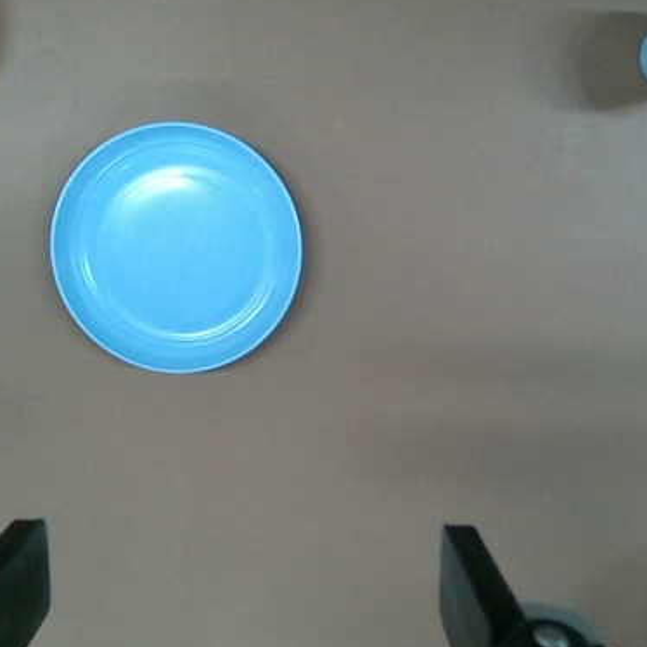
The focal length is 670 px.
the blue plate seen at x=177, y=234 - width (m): 0.198
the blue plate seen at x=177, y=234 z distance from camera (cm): 54.2
